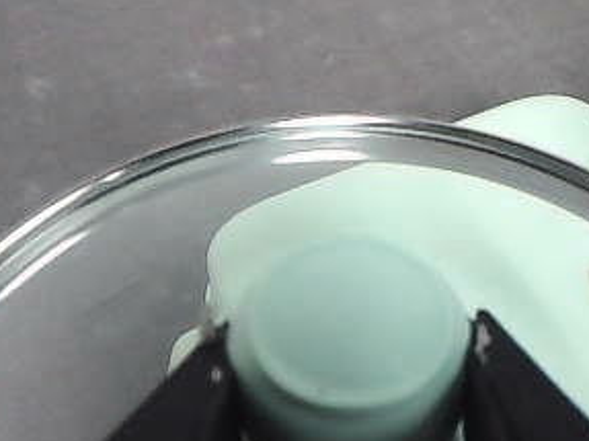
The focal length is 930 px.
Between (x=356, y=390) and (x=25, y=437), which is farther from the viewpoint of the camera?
(x=25, y=437)

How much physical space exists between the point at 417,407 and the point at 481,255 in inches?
3.48

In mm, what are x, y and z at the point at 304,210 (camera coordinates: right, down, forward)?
(2, -2, 186)

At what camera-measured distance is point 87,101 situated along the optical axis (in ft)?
1.599

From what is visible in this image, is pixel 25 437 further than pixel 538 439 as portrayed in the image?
Yes

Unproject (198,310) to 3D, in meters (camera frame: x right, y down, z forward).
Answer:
(-0.018, 0.017, 0.179)

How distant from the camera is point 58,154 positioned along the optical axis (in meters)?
0.467

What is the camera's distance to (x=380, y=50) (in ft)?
1.626

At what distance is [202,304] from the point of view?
0.180 m

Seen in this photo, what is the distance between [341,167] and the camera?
0.189 metres

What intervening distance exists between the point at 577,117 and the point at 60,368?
0.798 feet

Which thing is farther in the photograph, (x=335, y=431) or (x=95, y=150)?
(x=95, y=150)

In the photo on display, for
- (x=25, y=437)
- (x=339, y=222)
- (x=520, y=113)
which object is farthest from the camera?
(x=520, y=113)

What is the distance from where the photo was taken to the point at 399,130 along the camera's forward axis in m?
0.188

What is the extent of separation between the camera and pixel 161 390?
10.4 cm

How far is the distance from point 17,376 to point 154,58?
13.96 inches

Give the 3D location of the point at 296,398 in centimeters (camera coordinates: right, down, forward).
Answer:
(0.0, 1.8, 9.7)

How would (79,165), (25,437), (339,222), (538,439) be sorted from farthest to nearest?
(79,165)
(339,222)
(25,437)
(538,439)

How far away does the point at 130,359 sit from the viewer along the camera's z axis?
17.5cm

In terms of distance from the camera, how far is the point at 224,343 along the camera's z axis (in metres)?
0.115

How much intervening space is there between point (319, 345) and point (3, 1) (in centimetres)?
48.6

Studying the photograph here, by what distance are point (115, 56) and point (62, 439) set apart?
0.366 metres
